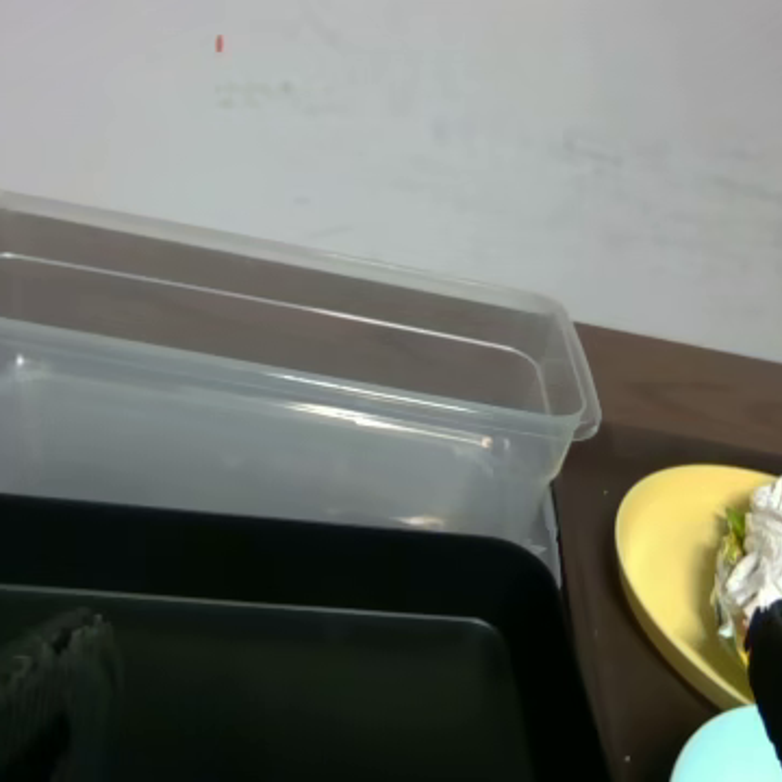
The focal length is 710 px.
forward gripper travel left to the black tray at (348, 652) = 0.14 metres
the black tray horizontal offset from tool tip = 0.03 metres to the left
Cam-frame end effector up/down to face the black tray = down
